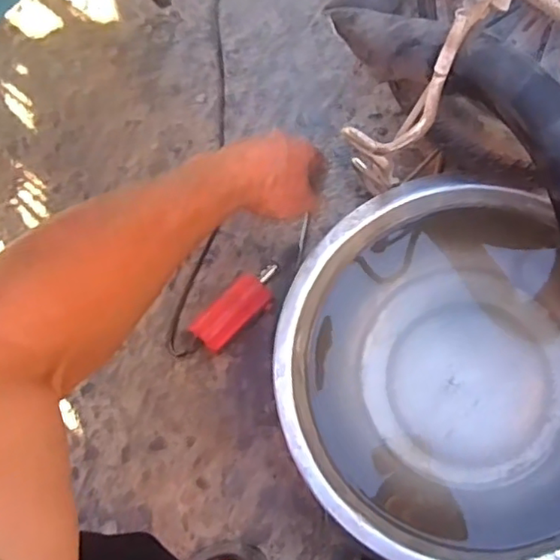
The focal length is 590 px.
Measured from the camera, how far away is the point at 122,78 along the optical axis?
78.3 cm

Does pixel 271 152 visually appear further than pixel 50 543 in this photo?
Yes

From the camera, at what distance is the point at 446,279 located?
61.0 cm

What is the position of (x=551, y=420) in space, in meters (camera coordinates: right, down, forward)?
(0.276, 0.144, 0.560)

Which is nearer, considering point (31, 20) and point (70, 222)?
point (70, 222)

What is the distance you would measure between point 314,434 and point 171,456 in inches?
7.12

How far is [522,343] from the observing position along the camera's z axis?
583mm

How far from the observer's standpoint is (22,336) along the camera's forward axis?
28.6cm

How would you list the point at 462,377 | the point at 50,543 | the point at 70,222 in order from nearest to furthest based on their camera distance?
the point at 50,543 < the point at 70,222 < the point at 462,377

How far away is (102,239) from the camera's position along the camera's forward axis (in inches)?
13.68

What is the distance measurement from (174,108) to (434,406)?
1.574 feet

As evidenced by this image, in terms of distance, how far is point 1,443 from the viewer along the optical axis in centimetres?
23.2

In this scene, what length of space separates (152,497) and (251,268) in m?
0.266

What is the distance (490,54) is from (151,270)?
0.287 m

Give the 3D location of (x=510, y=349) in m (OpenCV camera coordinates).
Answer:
(0.242, 0.074, 0.585)

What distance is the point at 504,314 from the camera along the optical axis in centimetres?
59.6

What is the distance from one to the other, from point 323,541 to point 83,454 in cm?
27.1

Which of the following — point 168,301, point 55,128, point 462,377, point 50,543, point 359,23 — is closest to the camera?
point 50,543

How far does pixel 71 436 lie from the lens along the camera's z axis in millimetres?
652

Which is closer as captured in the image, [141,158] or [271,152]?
[271,152]

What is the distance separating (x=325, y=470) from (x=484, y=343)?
0.216 metres

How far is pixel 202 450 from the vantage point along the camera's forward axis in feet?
2.075

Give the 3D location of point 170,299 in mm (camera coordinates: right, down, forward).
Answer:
(-122, 24, 690)
